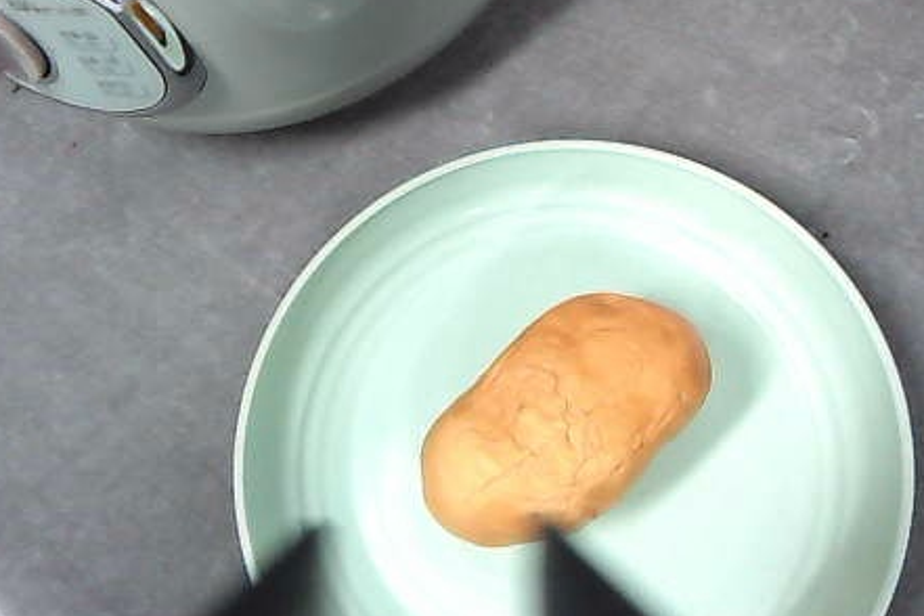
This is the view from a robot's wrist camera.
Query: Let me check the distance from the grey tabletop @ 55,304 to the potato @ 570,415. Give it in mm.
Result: 216 mm
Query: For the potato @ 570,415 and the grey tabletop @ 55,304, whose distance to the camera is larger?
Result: the grey tabletop
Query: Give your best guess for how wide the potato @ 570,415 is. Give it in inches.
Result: 2.0 in
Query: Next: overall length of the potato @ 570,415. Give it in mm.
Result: 88 mm
